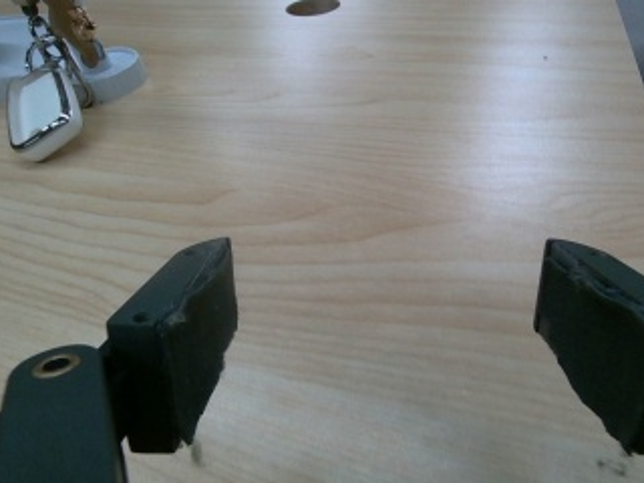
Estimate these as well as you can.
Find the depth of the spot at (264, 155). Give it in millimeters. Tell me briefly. About 236 millimetres from the camera.
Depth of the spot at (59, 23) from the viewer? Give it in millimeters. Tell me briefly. I'd say 280 millimetres.
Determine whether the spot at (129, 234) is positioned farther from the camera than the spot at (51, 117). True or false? false
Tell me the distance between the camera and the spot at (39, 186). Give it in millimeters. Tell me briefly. The camera is 242 millimetres from the spot at (39, 186).
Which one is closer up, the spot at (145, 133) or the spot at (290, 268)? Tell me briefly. The nearer one is the spot at (290, 268).
